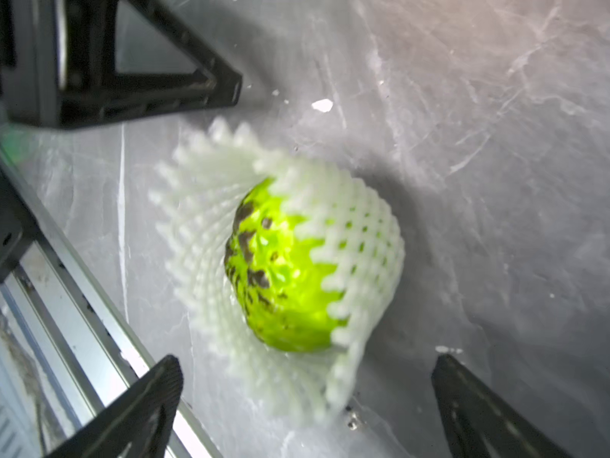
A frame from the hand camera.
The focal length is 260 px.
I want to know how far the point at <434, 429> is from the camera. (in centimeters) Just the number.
12.6
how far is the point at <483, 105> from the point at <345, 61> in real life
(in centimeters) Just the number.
8.5
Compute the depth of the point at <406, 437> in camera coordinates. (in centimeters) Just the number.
12.9
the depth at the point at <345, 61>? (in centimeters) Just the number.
16.5
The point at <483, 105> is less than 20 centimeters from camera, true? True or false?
true
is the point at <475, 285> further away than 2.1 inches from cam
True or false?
true
